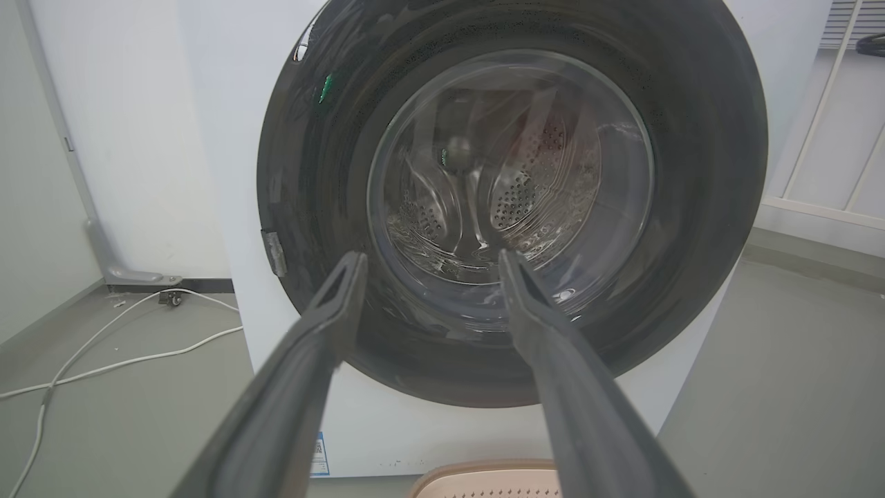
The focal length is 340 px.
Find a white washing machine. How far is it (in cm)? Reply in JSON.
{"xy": [612, 87], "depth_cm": 30.9}
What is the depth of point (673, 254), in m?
0.36
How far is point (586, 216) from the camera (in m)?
0.42
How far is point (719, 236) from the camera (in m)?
0.35
